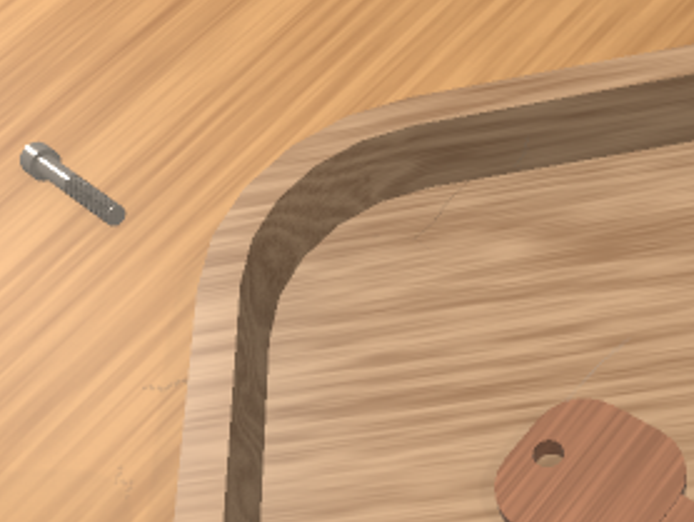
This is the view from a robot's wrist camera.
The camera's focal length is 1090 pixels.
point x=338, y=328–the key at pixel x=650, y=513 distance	6 centimeters
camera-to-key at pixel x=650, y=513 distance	13 centimeters
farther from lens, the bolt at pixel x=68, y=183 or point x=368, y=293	the bolt at pixel x=68, y=183
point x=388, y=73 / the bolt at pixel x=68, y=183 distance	6 centimeters
